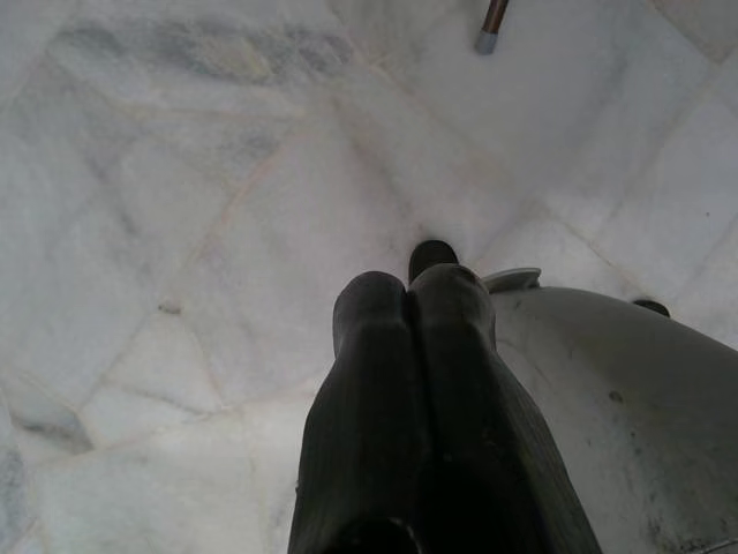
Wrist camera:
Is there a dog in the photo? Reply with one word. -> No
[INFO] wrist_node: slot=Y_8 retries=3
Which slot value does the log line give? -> Y_8
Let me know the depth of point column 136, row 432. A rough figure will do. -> Depth: 650 mm.
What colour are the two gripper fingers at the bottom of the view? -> Black
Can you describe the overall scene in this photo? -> The camera looks down past a pair of dark, rounded gripper fingers toward a veined stone floor with visible joints. A smooth, curved, scuffed object sits at the lower right. The tip of a thin rod-like item pokes in at the top.
